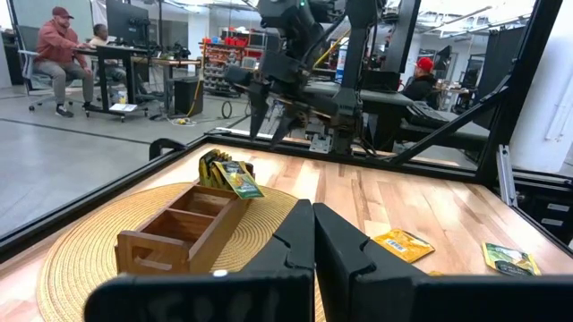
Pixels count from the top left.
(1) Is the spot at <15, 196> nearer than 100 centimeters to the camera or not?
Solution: Nope.
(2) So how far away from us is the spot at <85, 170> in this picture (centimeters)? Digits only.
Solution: 226.9
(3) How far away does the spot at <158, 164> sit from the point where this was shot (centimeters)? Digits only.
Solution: 57.2
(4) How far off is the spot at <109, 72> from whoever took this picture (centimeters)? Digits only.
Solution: 367.6
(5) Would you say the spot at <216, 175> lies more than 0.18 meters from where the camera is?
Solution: Yep.
